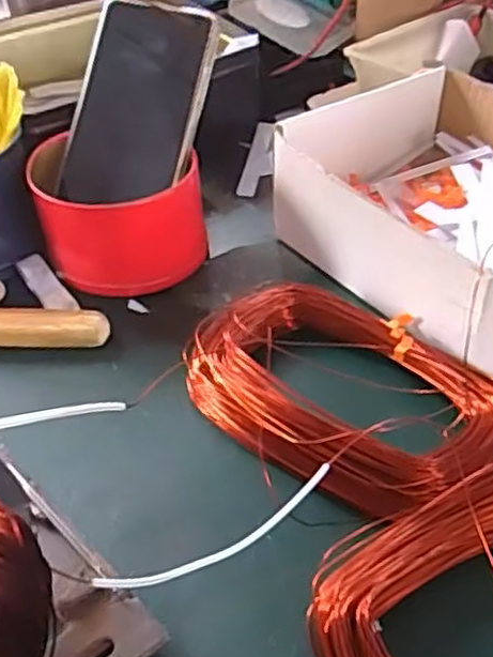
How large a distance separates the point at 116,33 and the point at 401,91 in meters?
0.20

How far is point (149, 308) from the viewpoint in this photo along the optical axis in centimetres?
48.1

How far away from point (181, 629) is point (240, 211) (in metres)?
0.34

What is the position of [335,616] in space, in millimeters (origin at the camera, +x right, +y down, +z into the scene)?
(38, 126, 293)

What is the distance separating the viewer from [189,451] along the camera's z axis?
0.39 m

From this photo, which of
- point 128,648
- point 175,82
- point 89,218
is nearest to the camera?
point 128,648

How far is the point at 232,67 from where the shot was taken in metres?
0.61

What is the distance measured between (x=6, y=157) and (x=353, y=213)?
21.4 centimetres

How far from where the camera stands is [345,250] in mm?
470

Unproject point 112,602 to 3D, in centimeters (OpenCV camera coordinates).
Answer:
(-5.4, 11.3, 28.7)

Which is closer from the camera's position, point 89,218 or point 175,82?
point 89,218

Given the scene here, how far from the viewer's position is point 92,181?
479mm

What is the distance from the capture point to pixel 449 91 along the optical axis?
21.66 inches

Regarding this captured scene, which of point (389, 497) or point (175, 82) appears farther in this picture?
point (175, 82)

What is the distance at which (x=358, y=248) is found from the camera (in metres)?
0.46

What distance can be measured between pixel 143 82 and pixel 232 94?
0.13 metres

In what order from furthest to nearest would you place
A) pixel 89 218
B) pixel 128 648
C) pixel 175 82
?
pixel 175 82, pixel 89 218, pixel 128 648

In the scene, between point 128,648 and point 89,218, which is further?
point 89,218

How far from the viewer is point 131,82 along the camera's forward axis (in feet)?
1.67

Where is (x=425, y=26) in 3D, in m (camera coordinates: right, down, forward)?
(0.170, -0.276, 0.688)

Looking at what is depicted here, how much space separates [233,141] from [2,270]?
232 millimetres

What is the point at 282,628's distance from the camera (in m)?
0.30

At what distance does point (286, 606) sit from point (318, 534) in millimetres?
37
